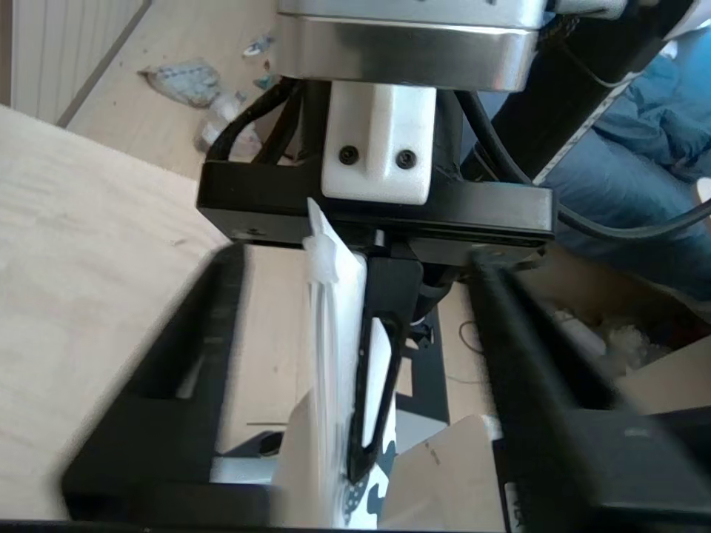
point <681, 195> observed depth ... 175.2 cm
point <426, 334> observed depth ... 64.2 cm
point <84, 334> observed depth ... 26.5 cm
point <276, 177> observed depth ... 15.0 cm
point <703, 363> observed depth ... 143.8 cm
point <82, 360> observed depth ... 25.6 cm
